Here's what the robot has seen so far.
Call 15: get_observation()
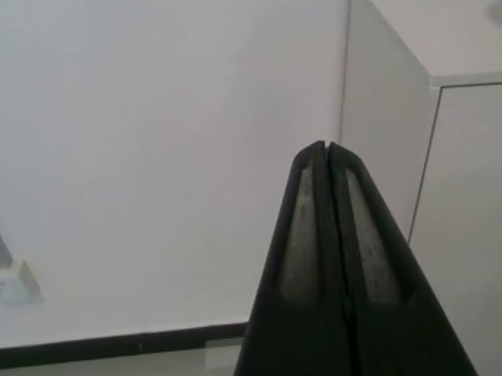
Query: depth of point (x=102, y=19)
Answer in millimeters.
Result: Approx. 544mm.
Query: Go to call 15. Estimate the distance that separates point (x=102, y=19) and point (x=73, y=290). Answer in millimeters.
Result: Approx. 486mm.
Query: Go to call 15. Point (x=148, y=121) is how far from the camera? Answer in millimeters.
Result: Approx. 631mm.
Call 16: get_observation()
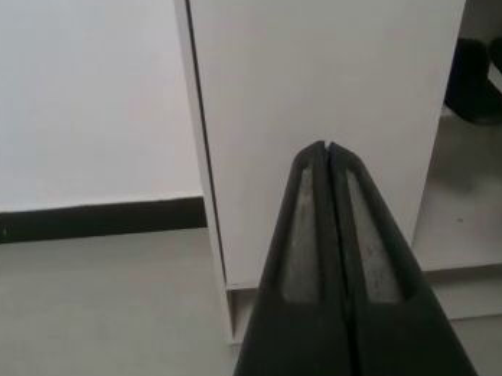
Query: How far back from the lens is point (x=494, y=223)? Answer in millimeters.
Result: Approx. 647mm.
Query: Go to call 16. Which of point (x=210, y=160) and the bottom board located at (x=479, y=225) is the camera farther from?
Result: The bottom board located at (x=479, y=225).
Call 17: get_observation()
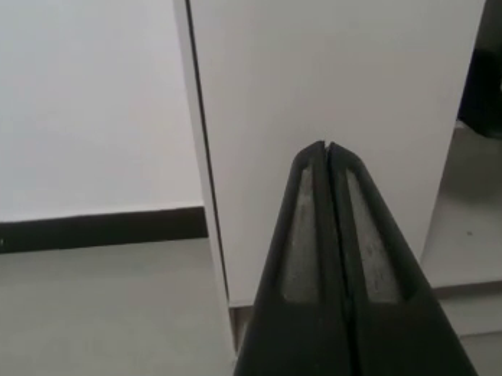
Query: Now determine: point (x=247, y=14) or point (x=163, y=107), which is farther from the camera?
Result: Point (x=163, y=107).
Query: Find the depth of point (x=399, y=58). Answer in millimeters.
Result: Approx. 370mm.
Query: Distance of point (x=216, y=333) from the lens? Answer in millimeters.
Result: Approx. 690mm.
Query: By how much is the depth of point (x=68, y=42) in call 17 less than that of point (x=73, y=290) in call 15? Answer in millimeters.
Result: 219mm.
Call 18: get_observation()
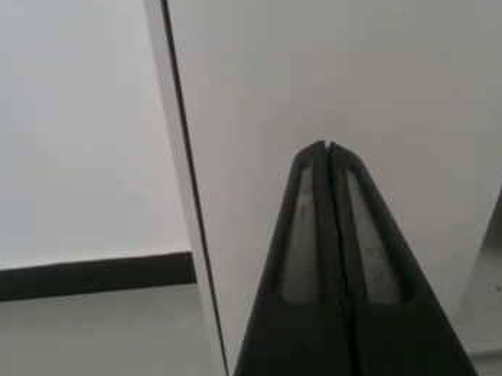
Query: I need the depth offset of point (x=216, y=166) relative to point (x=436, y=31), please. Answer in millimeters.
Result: Approx. 38mm.
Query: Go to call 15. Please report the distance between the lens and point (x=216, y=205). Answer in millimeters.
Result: Approx. 732mm.
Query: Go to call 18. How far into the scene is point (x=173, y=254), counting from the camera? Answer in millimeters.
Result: Approx. 699mm.
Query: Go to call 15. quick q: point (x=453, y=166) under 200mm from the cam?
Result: No.
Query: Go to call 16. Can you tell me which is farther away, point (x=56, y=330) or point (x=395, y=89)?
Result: Point (x=56, y=330).
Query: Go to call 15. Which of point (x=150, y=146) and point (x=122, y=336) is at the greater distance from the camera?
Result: Point (x=122, y=336).
